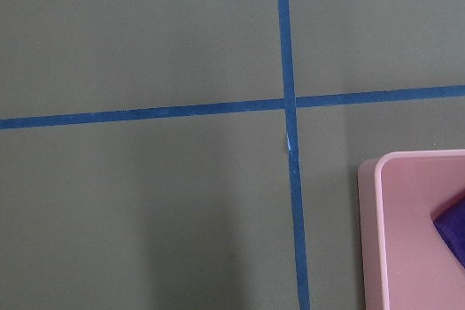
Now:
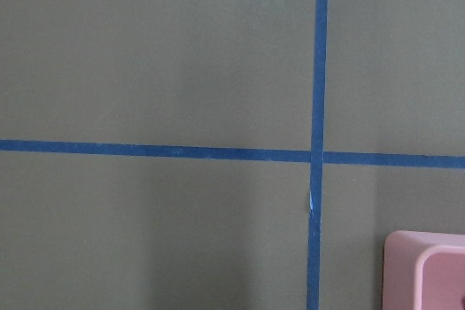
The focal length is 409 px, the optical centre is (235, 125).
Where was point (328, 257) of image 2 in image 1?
[308, 191]
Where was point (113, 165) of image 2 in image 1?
[107, 130]
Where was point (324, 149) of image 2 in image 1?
[296, 95]
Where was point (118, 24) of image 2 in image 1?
[98, 2]
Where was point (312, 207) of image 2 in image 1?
[290, 148]
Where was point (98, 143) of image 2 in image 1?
[92, 113]
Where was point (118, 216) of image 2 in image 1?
[116, 176]
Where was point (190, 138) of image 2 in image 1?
[175, 99]
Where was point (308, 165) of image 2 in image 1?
[283, 111]
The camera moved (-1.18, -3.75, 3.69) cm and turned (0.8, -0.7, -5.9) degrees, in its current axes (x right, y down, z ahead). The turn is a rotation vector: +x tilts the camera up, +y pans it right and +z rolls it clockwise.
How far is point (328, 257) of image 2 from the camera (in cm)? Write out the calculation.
Match in image 1: (308, 191)
Lens distortion: small
Corrected for the turn = (308, 191) rotated by (-0.8, 0.7, 5.9) degrees = (306, 204)
Disparity in y = 204 - 257 = -53 px
Pixels from centre = 204 - 125 = 79 px
Depth = (focal length × move down - pixels from centre × move ahead) / disparity = (409 × (-3.75) - 79 × 3.69) / (-53) = (-1533.75 - 291.51) / (-53) = -1825.26 / (-53) = 34.4 cm
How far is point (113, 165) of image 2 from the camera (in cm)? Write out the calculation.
Match in image 1: (107, 130)
Lens distortion: small
Corrected for the turn = (107, 130) rotated by (-0.8, 0.7, 5.9) degrees = (112, 123)
Disparity in y = 123 - 165 = -42 px
Pixels from centre = 123 - 125 = -2 px
Depth = (focal length × move down - pixels from centre × move ahead) / disparity = (409 × (-3.75) - (-2) × 3.69) / (-42) = (-1533.75 - (-7.38)) / (-42) = -1526.37 / (-42) = 36.3 cm
